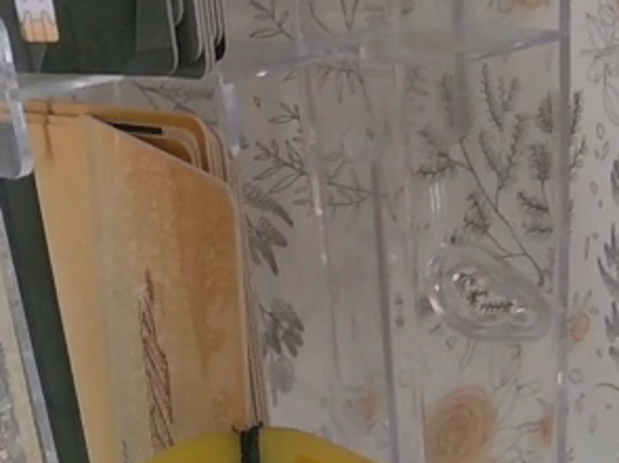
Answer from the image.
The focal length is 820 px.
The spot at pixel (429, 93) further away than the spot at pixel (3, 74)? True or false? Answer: True
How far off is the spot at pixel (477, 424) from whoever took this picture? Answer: That's 31.0 cm.
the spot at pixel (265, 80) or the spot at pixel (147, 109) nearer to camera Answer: The nearer one is the spot at pixel (147, 109).
